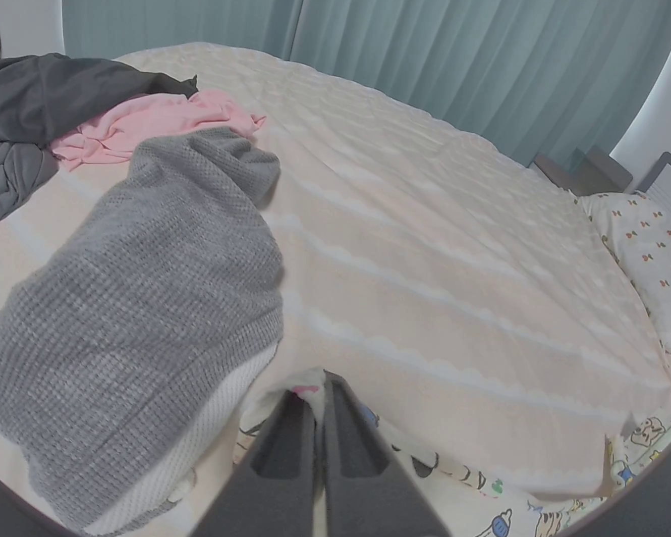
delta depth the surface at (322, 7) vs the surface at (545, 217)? 0.218 metres.
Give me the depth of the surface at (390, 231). 0.295 metres.
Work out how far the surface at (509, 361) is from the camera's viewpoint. 0.229 metres.
